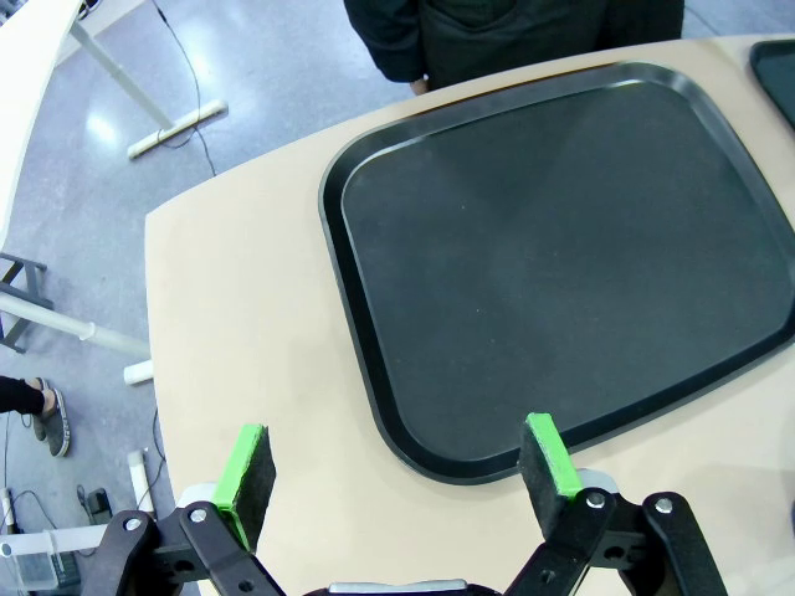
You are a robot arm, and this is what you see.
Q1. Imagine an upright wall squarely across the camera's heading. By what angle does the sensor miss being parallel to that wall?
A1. 69 degrees

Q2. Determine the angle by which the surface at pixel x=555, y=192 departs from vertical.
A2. 90 degrees

